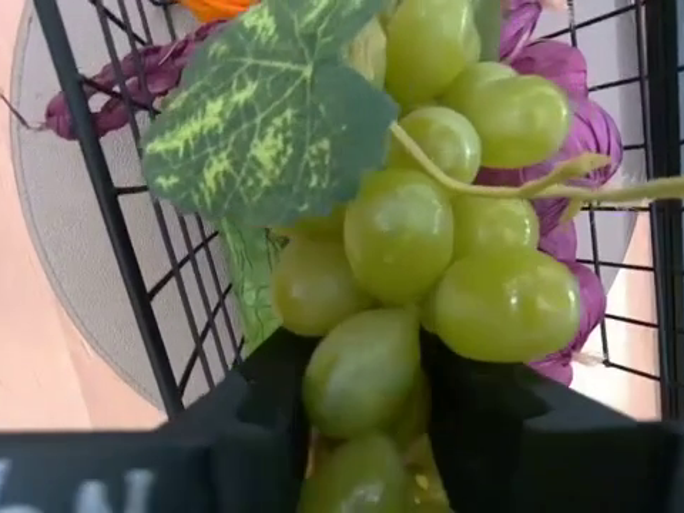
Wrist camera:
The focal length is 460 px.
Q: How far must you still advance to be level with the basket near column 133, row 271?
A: Along the gripper's pointing direction, the basket near column 133, row 271 lies ahead of the fingertips by 16 millimetres.
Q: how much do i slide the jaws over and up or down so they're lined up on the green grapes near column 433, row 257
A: To center the green grapes near column 433, row 257 on the tool axis, the gripper moves 9 millimetres right and 28 millimetres up.
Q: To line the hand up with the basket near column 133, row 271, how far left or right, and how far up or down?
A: In the plane perpendicular to the gripper's axis, the tool must move to align with the basket near column 133, row 271 by 59 millimetres left and 10 millimetres up.
